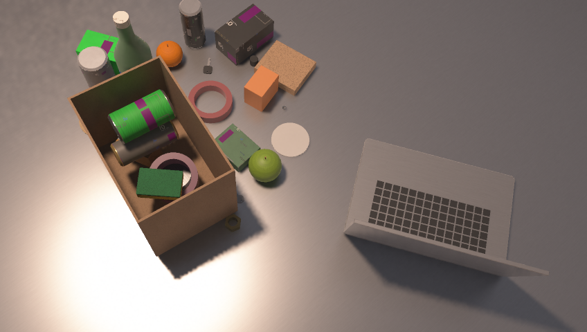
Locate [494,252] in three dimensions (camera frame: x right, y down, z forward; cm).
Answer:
(44.1, 18.9, 126.0)

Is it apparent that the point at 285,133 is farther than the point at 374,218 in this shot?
Yes

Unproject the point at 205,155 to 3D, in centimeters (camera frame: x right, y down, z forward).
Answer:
(-19.4, -2.2, 126.7)

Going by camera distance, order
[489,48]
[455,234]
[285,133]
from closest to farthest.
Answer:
1. [455,234]
2. [285,133]
3. [489,48]

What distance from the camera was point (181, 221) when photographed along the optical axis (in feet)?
3.72

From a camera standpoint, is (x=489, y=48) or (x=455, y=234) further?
(x=489, y=48)

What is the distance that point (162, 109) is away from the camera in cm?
114.8

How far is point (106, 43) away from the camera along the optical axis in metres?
1.35

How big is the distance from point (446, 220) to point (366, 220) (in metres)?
0.18

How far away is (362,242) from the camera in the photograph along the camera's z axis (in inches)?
49.69

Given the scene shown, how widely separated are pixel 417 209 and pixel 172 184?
541 millimetres

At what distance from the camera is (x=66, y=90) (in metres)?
1.37

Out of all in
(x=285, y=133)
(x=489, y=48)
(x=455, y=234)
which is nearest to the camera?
(x=455, y=234)

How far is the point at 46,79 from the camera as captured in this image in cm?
138.1

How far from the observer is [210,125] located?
4.455 ft

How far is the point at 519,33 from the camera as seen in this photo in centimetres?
153.2

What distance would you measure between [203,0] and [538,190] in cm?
96.2

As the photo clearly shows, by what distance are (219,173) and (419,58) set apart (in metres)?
0.62

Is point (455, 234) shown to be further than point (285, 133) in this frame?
No

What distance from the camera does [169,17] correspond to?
148.0cm

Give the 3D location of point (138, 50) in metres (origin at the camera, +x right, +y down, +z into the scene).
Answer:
(-0.318, -0.236, 1.175)

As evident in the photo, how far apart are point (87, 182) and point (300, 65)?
1.871ft

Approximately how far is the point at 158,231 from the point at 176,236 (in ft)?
0.29
